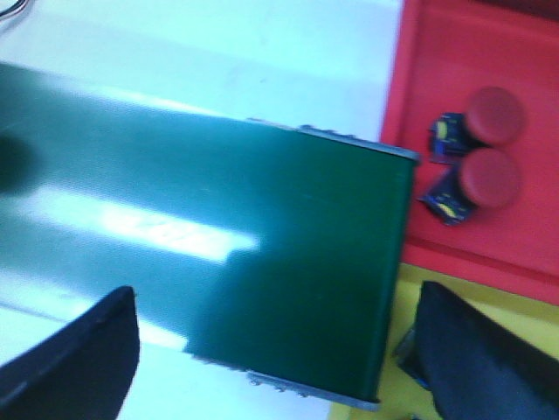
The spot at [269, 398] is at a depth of 31.7 cm.
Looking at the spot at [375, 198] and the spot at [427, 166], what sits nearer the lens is the spot at [375, 198].
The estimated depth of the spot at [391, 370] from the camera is 32.2 cm.
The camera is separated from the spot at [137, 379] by 31.4 cm.
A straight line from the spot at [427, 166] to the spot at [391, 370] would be 15.8 cm long.
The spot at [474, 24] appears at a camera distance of 36.7 cm.
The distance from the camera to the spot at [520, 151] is 35.0 cm.
